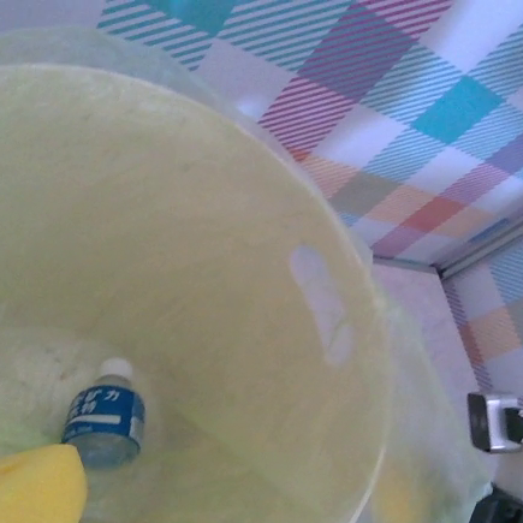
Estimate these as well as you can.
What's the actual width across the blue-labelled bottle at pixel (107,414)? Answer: I'd estimate 2.3 in.
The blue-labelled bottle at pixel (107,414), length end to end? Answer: I make the blue-labelled bottle at pixel (107,414) about 3.9 in.
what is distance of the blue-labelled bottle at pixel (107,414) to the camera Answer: Depth: 15.4 in.
